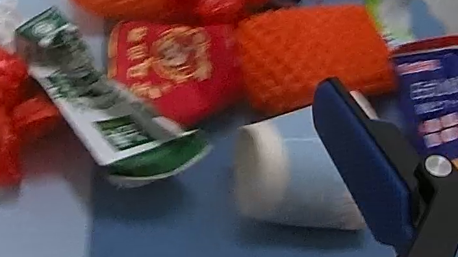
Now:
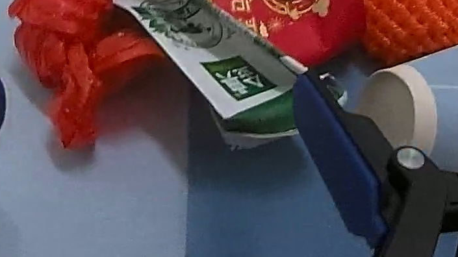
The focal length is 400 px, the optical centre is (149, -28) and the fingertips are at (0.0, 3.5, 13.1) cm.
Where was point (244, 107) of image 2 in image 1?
[121, 156]
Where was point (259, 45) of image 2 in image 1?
[138, 109]
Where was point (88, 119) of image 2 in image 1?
[8, 165]
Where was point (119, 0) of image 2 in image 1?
[35, 71]
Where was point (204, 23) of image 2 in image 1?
[103, 88]
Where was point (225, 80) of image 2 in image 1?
[112, 134]
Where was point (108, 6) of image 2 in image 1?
[26, 76]
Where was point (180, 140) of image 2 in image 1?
[85, 179]
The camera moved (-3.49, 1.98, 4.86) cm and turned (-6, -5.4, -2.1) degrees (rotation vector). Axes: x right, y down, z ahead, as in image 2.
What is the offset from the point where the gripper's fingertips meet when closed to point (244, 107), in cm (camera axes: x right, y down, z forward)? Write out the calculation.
Same point in image 1: (121, 156)
Lens distortion: too large to triangulate
Depth by eye ≈ 14.5 cm
Right of the camera ≈ 3.6 cm
Down from the camera ≈ 5.2 cm
From the fingertips = (right, down, depth) - fingertips = (3.6, 5.2, 14.5) - (0.0, 3.5, 13.1) = (3.6, 1.7, 1.4) cm
Between the fingers? no
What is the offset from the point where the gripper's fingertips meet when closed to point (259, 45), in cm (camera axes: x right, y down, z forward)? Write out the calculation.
Same point in image 1: (138, 109)
Lens distortion: small
Without the rotation = (138, 109) rotated by (6, 5.4, 2.1) degrees = (171, 64)
Shift in x = 171 - 259 = -88 px
Pixels from centre = 171 - 149 = 22 px
Depth = (focal length · move right - pixels from centre · move ahead) / shift = (400 · (-3.49) - 22 · 4.86) / (-88) = (-1396 - 106.92) / (-88) = -1502.92 / (-88) = 17.1 cm
Right of the camera ≈ 4.9 cm
Down from the camera ≈ 3.3 cm
From the fingertips = (right, down, depth) - fingertips = (4.9, 3.3, 17.1) - (0.0, 3.5, 13.1) = (4.9, -0.2, 4.0) cm
Between the fingers? no
